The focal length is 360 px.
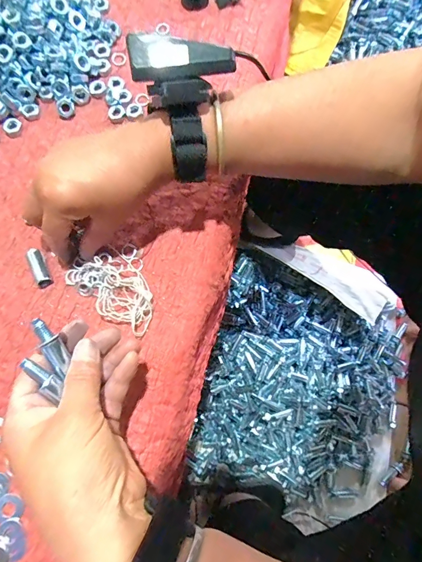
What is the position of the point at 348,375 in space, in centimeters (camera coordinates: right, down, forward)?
(25.7, 17.7, 66.8)

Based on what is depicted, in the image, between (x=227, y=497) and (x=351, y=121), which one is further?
(x=227, y=497)

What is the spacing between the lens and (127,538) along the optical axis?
182 mm

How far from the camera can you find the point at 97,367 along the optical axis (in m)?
0.24

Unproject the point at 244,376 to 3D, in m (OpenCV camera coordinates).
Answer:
(0.061, 0.174, 0.651)

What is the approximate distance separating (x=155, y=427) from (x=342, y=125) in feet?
0.90

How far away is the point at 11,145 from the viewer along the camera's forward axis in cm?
35.7

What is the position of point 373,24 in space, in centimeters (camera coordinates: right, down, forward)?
(38.8, -61.1, 85.0)

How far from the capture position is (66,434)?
0.656 feet

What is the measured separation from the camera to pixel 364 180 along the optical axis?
0.30 metres

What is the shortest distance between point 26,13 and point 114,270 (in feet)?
0.87

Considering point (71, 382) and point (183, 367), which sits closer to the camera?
point (71, 382)

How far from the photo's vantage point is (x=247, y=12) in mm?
388

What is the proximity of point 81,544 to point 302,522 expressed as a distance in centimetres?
62.6

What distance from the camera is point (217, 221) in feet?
1.10

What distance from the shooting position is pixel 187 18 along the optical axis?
1.268ft

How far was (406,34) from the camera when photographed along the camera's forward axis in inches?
33.72

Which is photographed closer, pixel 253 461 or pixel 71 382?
pixel 71 382

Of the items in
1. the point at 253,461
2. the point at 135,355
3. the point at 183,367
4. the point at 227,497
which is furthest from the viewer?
the point at 253,461

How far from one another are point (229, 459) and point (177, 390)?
466 millimetres

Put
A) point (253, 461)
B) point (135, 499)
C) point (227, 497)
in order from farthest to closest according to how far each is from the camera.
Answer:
point (253, 461)
point (227, 497)
point (135, 499)

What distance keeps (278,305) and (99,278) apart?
452 mm

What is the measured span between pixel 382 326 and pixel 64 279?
0.64m
